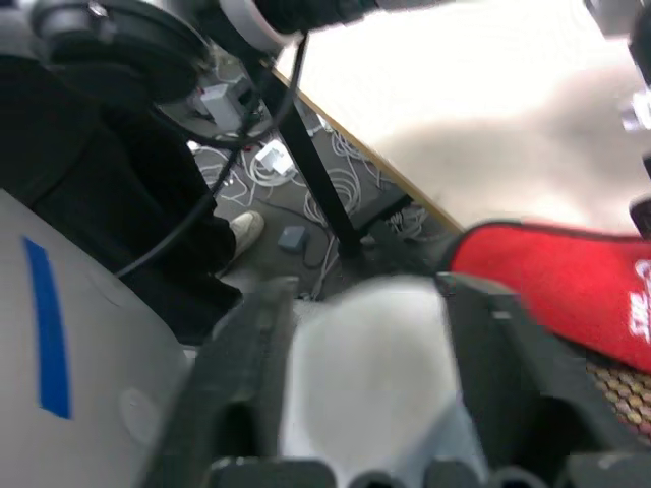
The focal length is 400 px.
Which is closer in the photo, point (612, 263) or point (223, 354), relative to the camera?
point (223, 354)

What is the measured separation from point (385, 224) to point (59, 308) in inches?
38.67

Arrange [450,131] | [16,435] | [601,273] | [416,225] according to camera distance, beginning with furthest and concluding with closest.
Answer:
[416,225], [450,131], [601,273], [16,435]

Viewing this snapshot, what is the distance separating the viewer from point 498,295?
7.9cm

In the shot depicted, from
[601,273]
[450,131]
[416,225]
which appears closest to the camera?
[601,273]

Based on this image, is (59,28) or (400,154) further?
(400,154)

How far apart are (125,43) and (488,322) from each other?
0.165m

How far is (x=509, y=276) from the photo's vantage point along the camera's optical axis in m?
0.191

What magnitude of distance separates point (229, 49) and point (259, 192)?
4.185 ft

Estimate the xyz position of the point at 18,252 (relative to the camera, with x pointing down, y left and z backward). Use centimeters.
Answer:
(0.3, 12.9, -17.0)

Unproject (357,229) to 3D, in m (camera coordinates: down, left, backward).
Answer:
(-0.042, -0.100, -1.097)

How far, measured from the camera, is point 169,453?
50 mm

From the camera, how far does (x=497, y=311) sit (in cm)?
7.4

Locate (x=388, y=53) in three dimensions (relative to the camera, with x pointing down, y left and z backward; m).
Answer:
(-0.168, -0.059, -0.351)

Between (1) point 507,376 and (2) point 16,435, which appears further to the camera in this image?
(2) point 16,435

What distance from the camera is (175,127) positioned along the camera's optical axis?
234 millimetres

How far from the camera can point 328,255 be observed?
120.4 centimetres

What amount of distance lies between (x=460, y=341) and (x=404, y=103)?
0.868 feet

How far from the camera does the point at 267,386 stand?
64mm

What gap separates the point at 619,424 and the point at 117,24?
189 millimetres

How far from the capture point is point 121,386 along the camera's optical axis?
6.85 inches

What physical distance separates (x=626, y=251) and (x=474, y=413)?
0.154 metres

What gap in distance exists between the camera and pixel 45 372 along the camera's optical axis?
0.145 metres
